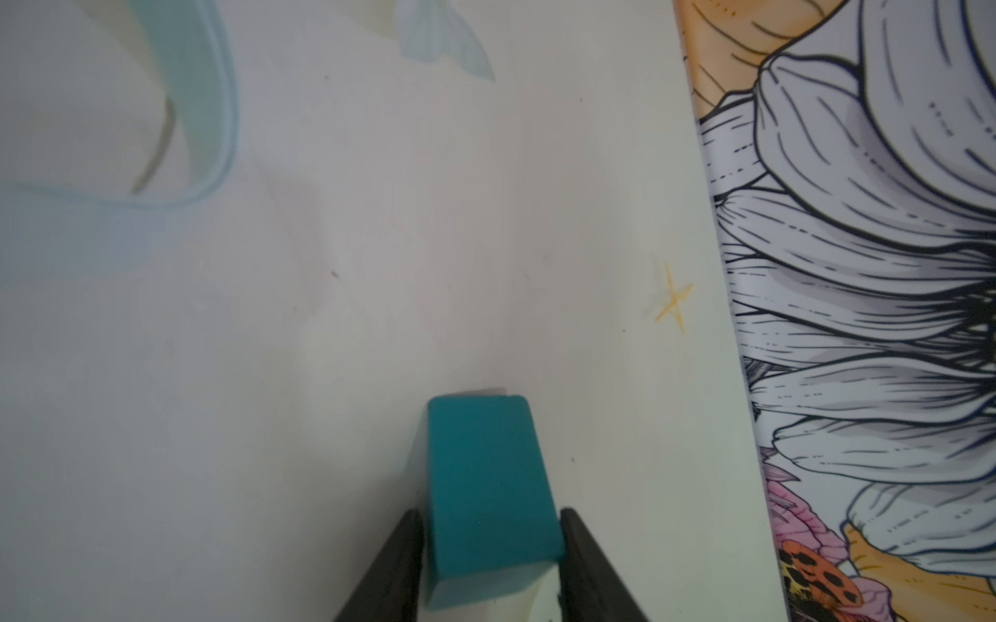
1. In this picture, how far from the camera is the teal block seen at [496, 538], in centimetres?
7.5
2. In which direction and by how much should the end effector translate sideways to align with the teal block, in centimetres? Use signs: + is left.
-0.1
